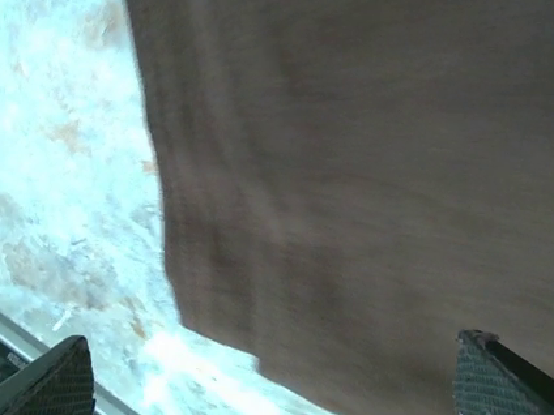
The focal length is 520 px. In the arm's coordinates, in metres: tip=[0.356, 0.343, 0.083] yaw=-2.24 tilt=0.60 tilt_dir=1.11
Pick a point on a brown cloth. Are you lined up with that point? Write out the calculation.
Brown cloth: pixel (429, 120)
Spot straight below the gripper: (418, 173)
Offset right in the picture ≈ 0.000 m
Offset up in the picture ≈ 0.018 m
Picture right, in the arm's axes = (cos(yaw), sin(yaw)) = (cos(-2.24), sin(-2.24)) = (-0.620, -0.784)
Picture up, in the arm's axes = (-sin(yaw), cos(yaw)) = (0.784, -0.620)
Move = offset right × picture right + offset up × picture up = 0.000 × (-0.620, -0.784) + 0.018 × (0.784, -0.620) = (0.014, -0.011) m
New position = tip + move = (0.356, 0.343) + (0.014, -0.011) = (0.370, 0.332) m
Distance to move = √(0.014² + (-0.011)²) = 0.018 m
Lined up (within 0.02 m)? 0.018 < 0.02, so yes
